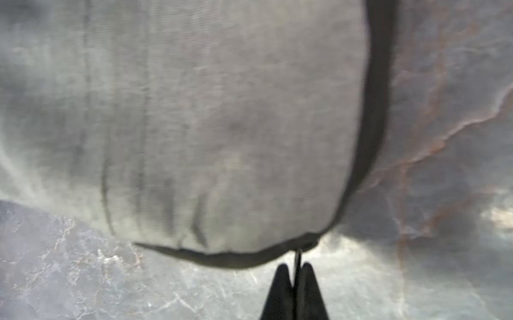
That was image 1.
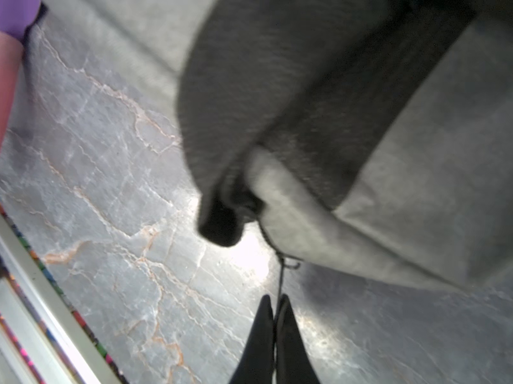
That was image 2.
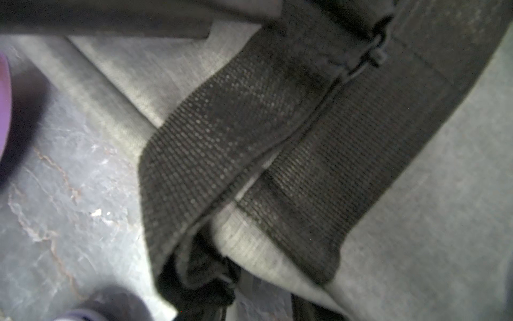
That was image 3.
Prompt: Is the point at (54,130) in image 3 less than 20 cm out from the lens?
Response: Yes.

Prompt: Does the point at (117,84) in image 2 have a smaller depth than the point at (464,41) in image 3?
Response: No.

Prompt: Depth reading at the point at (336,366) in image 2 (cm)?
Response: 11.7 cm.

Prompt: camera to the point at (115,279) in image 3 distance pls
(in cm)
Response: 10.1 cm.

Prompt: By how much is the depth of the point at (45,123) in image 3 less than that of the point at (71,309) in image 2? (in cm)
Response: 4.8 cm.

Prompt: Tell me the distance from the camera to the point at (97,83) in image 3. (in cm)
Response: 7.0 cm.

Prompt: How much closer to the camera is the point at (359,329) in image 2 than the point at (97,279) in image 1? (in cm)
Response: 8.6 cm.

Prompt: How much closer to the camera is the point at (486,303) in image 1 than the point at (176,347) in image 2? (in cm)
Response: 4.9 cm.

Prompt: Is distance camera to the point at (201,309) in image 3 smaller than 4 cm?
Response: No.

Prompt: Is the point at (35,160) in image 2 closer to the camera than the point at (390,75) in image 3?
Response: No.

